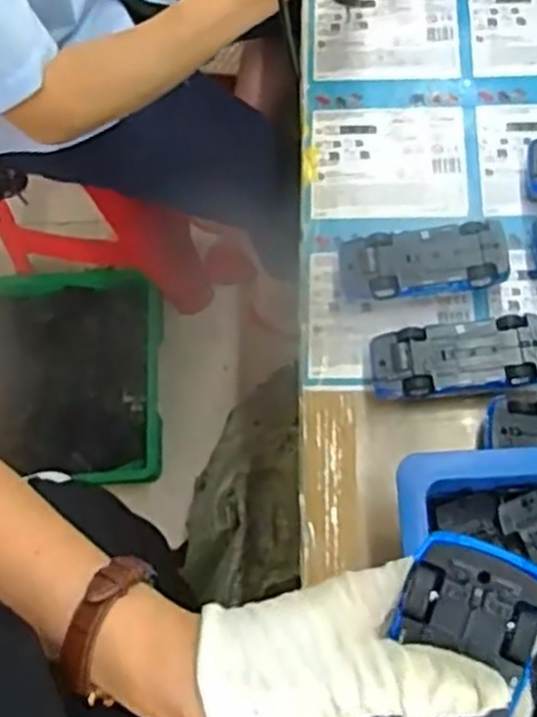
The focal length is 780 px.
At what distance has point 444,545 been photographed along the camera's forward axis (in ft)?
0.97

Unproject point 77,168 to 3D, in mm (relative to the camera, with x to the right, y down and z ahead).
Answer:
(-228, -228, 940)

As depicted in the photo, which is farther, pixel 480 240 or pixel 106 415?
pixel 106 415

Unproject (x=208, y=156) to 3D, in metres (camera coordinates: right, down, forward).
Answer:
(-0.071, -0.239, 0.920)

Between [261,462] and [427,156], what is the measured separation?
20.93 inches

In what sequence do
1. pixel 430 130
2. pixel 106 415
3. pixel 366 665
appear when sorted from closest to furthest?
pixel 366 665, pixel 430 130, pixel 106 415

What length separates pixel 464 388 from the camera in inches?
22.45

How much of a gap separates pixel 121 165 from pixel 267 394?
0.41 metres

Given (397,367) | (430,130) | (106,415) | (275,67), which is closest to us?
(397,367)

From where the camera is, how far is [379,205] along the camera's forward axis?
65.3cm

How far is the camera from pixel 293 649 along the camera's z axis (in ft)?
0.96

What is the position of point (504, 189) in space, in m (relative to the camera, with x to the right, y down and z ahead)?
(0.199, -0.143, 0.645)

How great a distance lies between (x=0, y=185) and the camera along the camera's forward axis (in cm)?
96.9

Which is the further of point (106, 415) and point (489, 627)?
point (106, 415)

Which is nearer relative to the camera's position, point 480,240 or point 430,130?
point 480,240

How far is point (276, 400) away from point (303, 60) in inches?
21.63

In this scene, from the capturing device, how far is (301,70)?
0.71 m

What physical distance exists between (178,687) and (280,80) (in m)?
0.99

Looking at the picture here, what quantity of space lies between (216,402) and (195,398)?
0.04 metres

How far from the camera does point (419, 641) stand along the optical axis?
0.968 feet

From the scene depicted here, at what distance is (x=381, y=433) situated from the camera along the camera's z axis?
1.994ft

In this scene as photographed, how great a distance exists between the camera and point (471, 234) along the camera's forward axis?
0.59 metres

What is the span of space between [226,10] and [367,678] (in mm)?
527
